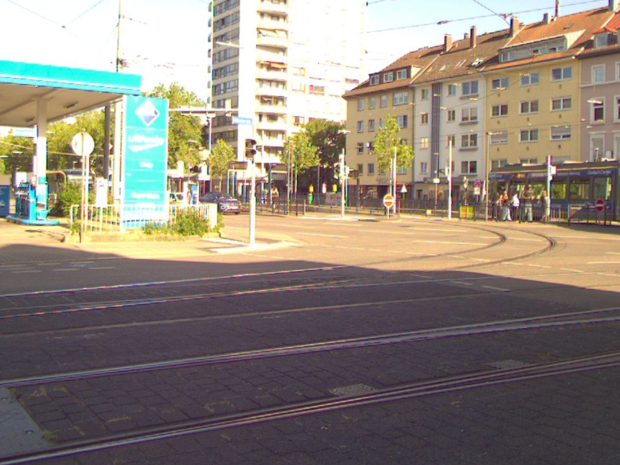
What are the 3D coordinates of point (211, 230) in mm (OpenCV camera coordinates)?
(-3026, -80, 20611)

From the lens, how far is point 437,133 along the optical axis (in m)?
79.4

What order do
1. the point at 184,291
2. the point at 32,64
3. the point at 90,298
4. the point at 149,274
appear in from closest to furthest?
the point at 90,298
the point at 184,291
the point at 149,274
the point at 32,64

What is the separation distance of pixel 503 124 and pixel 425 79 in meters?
12.3

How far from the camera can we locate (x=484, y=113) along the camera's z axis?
74.1 meters

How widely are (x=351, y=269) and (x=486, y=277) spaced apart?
215 cm

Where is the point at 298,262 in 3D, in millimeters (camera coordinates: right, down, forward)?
(-260, 527, 12990)

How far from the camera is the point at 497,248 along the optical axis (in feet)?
56.0

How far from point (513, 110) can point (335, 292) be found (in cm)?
6646

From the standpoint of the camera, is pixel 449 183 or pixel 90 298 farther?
pixel 449 183

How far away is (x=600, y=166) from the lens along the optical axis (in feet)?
124

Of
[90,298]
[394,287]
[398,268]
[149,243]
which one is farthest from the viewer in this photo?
[149,243]

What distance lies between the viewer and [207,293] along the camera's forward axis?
8685 mm

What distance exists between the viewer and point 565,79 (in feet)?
219

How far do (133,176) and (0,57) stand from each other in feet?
20.3

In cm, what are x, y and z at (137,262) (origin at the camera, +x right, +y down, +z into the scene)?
(-329, 54, 1279)

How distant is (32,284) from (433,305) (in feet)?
17.5

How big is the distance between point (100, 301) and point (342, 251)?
8222mm

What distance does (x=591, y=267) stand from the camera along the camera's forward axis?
13098mm

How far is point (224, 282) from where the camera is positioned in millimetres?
9667

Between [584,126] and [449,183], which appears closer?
[584,126]

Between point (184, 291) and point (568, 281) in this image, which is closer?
point (184, 291)

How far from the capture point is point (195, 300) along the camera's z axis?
811 cm
